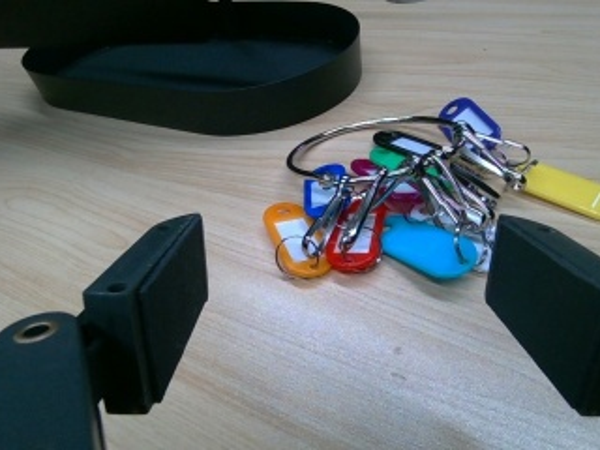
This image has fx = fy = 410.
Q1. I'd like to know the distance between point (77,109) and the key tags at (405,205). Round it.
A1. 11 inches

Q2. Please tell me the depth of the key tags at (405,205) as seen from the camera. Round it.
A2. 7 inches

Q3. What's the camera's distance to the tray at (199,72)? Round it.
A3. 13 inches

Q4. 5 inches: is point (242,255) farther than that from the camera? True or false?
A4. true

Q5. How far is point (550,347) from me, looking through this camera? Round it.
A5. 3 inches

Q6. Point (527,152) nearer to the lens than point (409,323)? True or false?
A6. false

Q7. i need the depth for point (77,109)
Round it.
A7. 12 inches

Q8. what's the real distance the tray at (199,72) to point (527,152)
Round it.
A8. 10 inches

